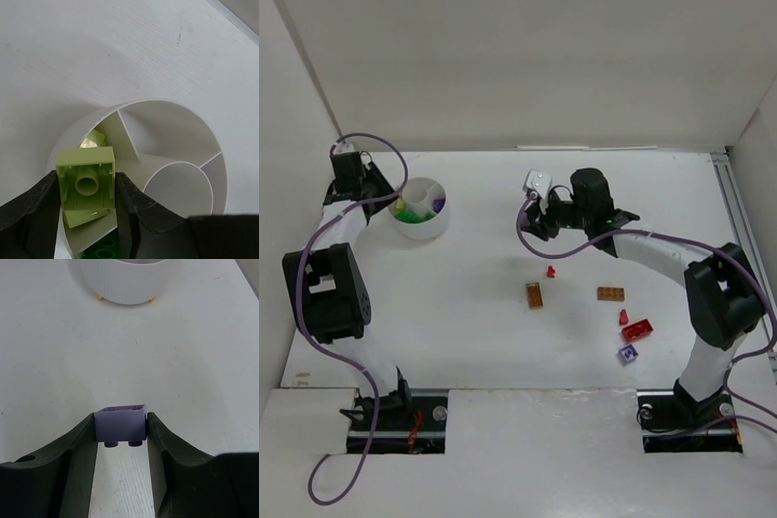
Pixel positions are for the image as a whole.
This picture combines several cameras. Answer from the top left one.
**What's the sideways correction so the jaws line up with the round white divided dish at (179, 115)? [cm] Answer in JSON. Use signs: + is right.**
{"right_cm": 7.3}

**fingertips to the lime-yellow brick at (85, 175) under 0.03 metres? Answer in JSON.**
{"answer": true}

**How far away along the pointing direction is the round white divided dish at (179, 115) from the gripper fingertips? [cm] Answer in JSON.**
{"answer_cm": 6.4}

